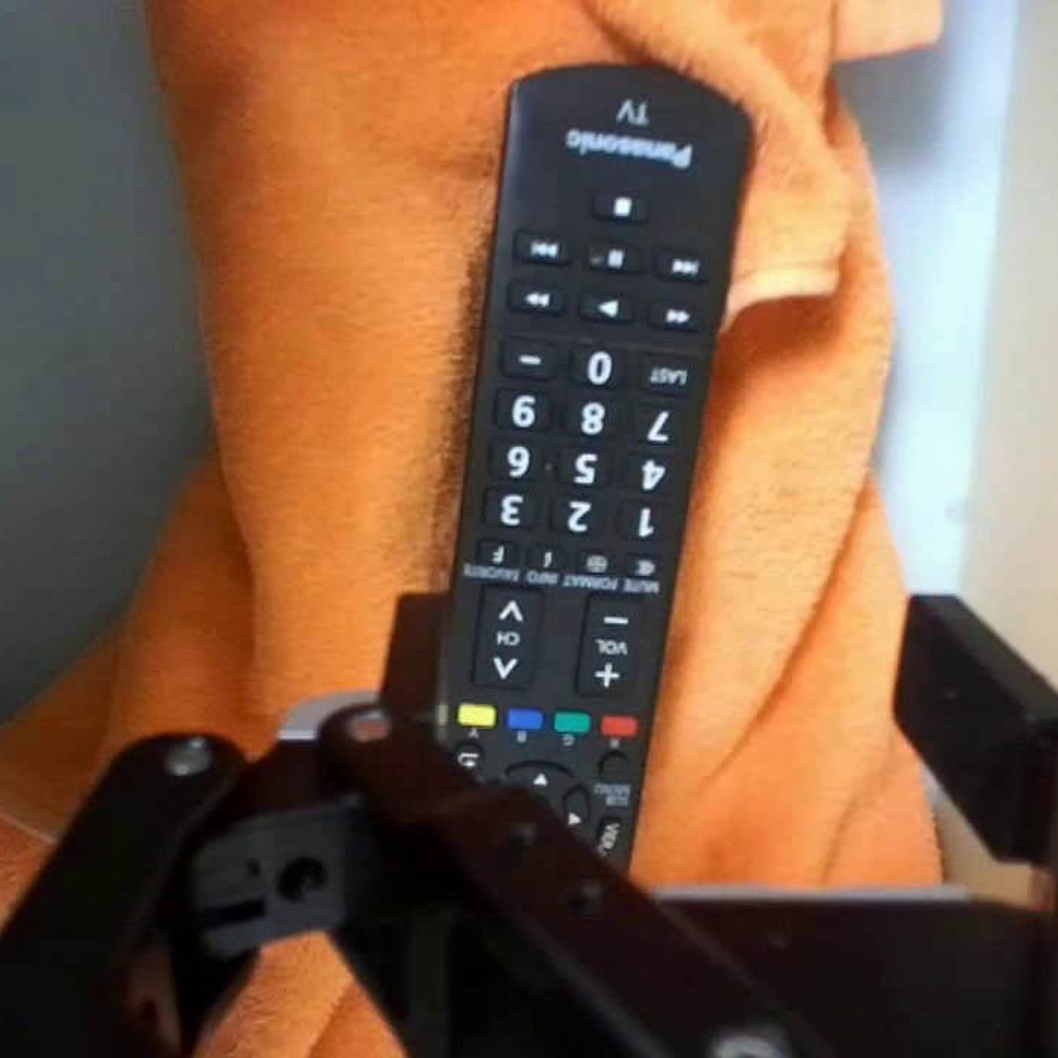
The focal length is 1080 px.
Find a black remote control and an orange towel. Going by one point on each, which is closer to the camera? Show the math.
Black remote control: at (603, 443), depth ≈ 22.4 cm
Orange towel: at (316, 369), depth ≈ 20.3 cm
Comparison: 20.3 < 22.4
Closer: orange towel
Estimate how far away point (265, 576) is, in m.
0.21
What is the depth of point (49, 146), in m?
0.25
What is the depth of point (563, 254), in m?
0.21
